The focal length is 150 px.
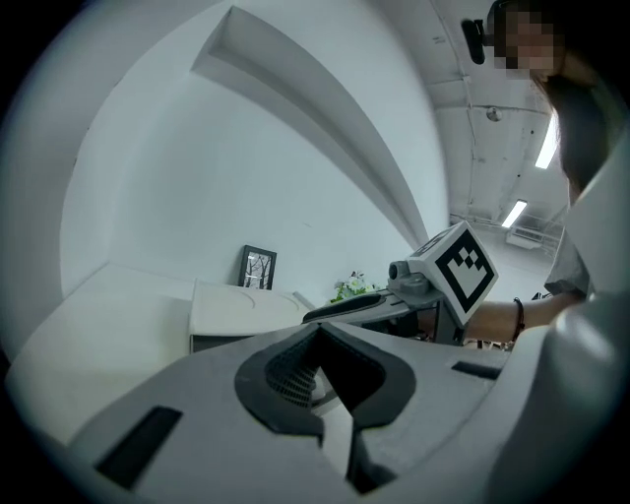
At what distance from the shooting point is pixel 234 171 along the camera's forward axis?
36.6 cm

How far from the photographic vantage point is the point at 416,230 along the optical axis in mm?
1429

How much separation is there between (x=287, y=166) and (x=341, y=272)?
0.559 m

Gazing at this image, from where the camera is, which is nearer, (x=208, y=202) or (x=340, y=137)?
(x=208, y=202)

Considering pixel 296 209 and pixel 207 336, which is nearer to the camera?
pixel 207 336

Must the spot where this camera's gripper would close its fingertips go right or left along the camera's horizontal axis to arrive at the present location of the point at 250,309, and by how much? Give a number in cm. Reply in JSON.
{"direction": "left", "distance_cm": 12.5}

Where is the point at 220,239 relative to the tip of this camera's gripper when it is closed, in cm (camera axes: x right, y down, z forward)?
(-28.7, -8.8, 27.7)

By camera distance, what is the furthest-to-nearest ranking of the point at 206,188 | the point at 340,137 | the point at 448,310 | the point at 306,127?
the point at 340,137, the point at 306,127, the point at 206,188, the point at 448,310

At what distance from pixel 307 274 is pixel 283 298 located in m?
0.290

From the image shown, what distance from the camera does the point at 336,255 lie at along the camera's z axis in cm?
72.4

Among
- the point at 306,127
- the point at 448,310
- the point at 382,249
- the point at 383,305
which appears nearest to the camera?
the point at 448,310

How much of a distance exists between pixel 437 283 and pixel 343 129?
705 millimetres

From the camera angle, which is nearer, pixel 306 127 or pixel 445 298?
pixel 445 298

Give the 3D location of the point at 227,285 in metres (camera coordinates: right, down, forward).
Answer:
(-0.185, 0.072, 0.280)

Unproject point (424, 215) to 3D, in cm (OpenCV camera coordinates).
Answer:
(96.7, -32.6, 114.1)

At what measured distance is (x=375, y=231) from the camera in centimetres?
92.8

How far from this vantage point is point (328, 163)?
1.862 ft

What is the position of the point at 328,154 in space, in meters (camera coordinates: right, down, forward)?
(0.049, -0.406, 0.553)

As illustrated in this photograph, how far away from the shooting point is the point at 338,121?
0.494 m

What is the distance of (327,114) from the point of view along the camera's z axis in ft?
1.548

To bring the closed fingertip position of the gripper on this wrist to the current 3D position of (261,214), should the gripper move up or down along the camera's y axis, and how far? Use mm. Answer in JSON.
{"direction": "up", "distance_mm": 173}

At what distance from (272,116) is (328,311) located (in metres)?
0.576

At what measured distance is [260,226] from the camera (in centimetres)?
45.8

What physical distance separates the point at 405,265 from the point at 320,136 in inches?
23.60

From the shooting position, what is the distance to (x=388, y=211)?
0.993 metres

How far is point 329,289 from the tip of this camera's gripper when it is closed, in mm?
658

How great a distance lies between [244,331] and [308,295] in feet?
1.617
